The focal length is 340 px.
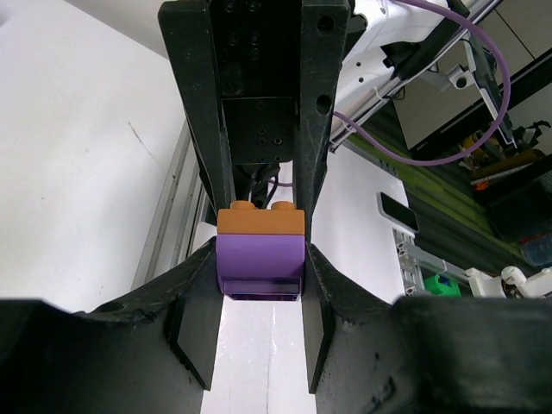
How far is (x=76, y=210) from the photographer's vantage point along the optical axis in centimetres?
44.0

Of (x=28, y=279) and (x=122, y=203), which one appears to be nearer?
(x=28, y=279)

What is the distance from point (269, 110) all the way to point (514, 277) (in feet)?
3.00

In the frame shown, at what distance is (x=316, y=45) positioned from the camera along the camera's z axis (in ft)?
0.49

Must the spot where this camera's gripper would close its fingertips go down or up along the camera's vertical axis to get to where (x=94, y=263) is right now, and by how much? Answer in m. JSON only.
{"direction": "down", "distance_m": 0.050}

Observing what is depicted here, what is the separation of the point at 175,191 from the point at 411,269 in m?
0.59

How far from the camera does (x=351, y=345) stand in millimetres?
47

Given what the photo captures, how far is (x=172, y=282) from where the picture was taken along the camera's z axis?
9.4 centimetres

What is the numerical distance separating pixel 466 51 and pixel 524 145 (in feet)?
12.85

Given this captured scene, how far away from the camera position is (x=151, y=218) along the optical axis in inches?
19.61

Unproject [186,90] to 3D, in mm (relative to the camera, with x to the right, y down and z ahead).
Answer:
(-41, -56, 156)

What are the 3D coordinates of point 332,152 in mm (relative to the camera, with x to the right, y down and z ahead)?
(148, -152, 889)

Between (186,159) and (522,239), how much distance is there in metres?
4.41

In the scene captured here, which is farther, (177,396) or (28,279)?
(28,279)

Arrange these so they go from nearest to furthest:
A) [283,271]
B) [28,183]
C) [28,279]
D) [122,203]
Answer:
[283,271], [28,279], [28,183], [122,203]

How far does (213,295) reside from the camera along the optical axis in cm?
12.0

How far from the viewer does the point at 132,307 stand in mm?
73

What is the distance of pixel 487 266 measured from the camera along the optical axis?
3310mm

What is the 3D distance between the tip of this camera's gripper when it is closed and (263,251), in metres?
0.03

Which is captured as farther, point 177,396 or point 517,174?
point 517,174

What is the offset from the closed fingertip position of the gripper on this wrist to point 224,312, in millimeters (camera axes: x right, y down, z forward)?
(-68, 131, 338)

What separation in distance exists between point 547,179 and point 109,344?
4639 mm

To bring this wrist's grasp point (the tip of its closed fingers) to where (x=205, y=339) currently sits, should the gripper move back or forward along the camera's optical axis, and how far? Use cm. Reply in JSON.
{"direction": "back", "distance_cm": 4.1}

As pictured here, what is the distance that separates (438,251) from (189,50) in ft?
10.15

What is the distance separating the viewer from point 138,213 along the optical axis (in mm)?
490

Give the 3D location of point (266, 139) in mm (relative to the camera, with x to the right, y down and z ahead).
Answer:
(-6, -43, 207)

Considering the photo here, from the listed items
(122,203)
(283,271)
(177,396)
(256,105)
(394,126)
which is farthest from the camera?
(394,126)
